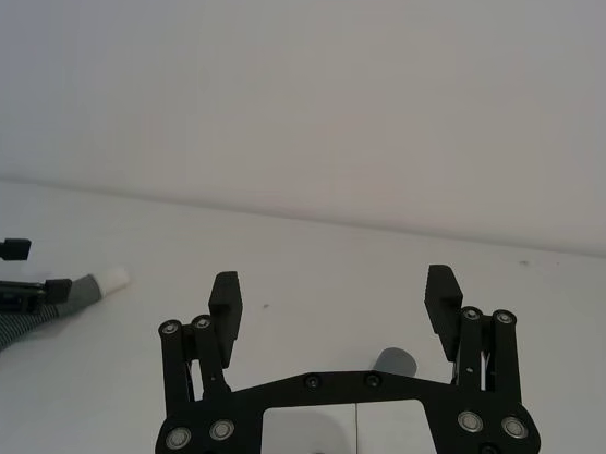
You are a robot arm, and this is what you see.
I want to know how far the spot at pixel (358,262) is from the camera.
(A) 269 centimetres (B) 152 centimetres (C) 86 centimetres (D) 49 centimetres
(D)
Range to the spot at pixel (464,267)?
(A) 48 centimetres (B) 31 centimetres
(A)
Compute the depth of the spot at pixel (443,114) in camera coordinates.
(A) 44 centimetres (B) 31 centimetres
(A)
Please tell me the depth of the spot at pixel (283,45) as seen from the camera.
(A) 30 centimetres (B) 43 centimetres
(B)
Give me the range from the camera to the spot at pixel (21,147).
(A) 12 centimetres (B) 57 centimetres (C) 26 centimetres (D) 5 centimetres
(B)
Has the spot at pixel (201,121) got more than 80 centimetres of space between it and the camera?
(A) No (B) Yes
(A)
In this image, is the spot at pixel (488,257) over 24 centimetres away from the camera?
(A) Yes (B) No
(A)
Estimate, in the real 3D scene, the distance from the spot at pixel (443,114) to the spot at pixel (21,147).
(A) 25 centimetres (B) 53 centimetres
(B)
